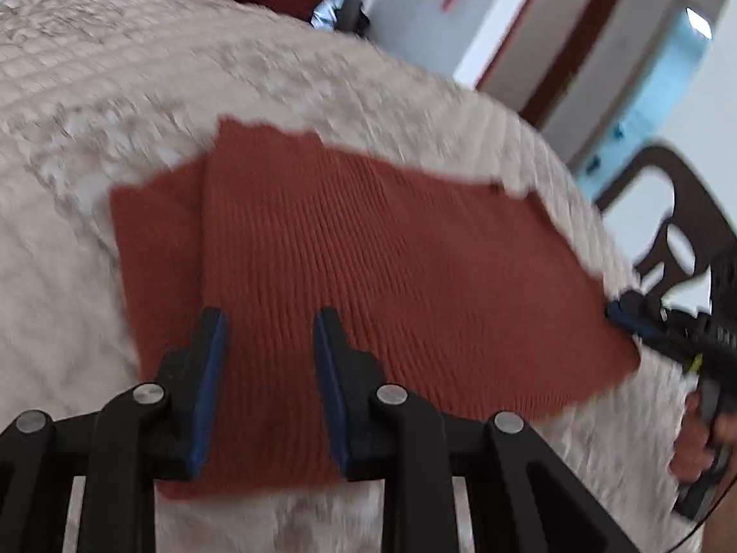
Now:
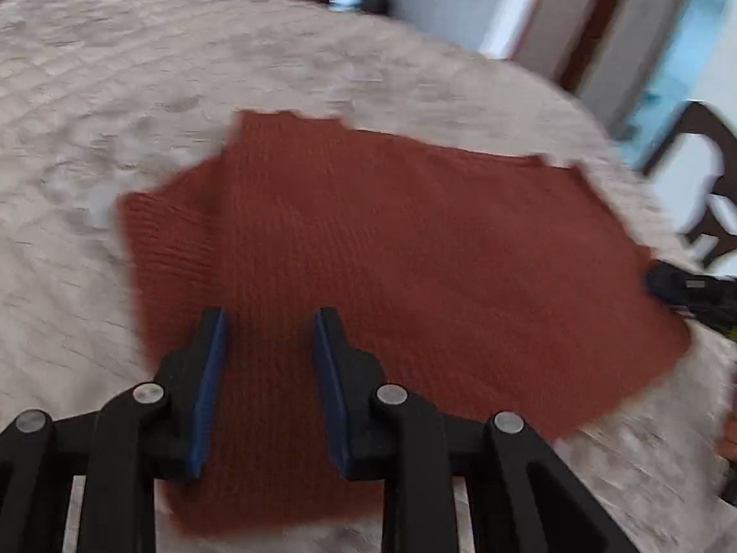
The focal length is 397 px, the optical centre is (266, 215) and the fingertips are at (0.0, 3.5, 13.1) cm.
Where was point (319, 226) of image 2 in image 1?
[297, 234]
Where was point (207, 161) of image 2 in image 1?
[192, 163]
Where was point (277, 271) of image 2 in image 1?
[259, 273]
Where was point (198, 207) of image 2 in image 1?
[183, 205]
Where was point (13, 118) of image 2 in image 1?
[7, 103]
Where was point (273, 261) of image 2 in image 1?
[256, 264]
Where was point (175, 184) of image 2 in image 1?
[161, 181]
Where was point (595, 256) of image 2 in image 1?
[542, 280]
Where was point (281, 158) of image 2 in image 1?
[261, 167]
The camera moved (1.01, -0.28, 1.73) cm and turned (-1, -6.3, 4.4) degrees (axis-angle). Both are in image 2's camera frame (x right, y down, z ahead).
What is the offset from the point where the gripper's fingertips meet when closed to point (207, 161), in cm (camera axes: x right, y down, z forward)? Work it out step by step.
Same point in image 1: (192, 163)
Lens distortion: small
Without the rotation = (192, 163) rotated by (1, 6.3, -4.4) degrees = (232, 161)
Parallax in x = 232 − 207 = 25 px
Pixels from centre = 232 − 266 = -34 px
Depth = (focal length × move right − pixels from centre × move ahead) / parallax = (397 × 1.01 − (-34) × 1.73) / 25 = (400.97 − (-58.82)) / 25 = 459.79 / 25 = 18.4 cm
Right of the camera = (x − centre x) × depth / focal length = (207 − 266) × 18.4 / 397 = -2.7 cm
Down from the camera = (y − centre y) × depth / focal length = (161 − 215) × 18.4 / 397 = -2.5 cm
From the fingertips = (right, down, depth) − fingertips = (-2.7, -2.5, 18.4) − (0.0, 3.5, 13.1) = (-2.7, -6.0, 5.3) cm
Between the fingers? no
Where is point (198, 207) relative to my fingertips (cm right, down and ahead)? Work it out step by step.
Same point in image 1: (183, 205)
Lens distortion: small
Without the rotation = (183, 205) rotated by (1, 6.3, -4.4) degrees = (227, 203)
Parallax in x = 227 − 198 = 29 px
Pixels from centre = 227 − 266 = -39 px
Depth = (focal length × move right − pixels from centre × move ahead) / parallax = (397 × 1.01 − (-39) × 1.73) / 29 = (400.97 − (-67.47)) / 29 = 468.44 / 29 = 16.2 cm
Right of the camera = (x − centre x) × depth / focal length = (198 − 266) × 16.2 / 397 = -2.8 cm
Down from the camera = (y − centre y) × depth / focal length = (207 − 215) × 16.2 / 397 = -0.3 cm
From the fingertips = (right, down, depth) − fingertips = (-2.8, -0.3, 16.2) − (0.0, 3.5, 13.1) = (-2.8, -3.8, 3.1) cm
Between the fingers? no
